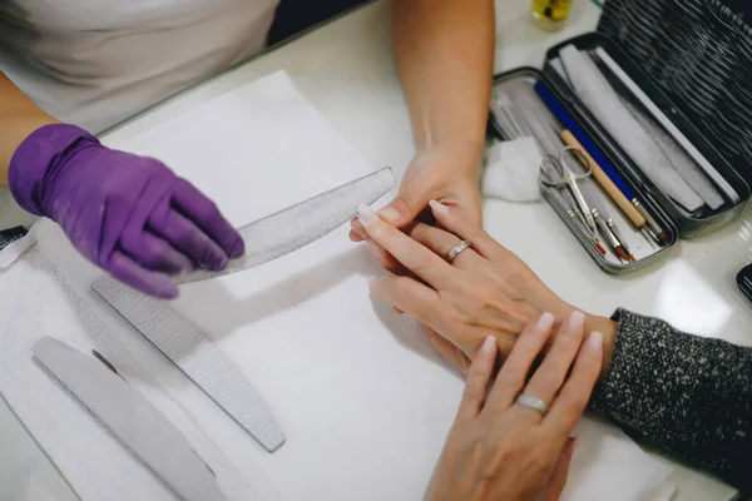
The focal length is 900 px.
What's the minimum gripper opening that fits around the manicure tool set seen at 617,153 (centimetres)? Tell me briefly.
12.1 centimetres, roughly.
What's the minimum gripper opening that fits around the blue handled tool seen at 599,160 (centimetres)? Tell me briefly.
0.8 centimetres, roughly.
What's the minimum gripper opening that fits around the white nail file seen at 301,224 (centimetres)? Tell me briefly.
2.6 centimetres, roughly.
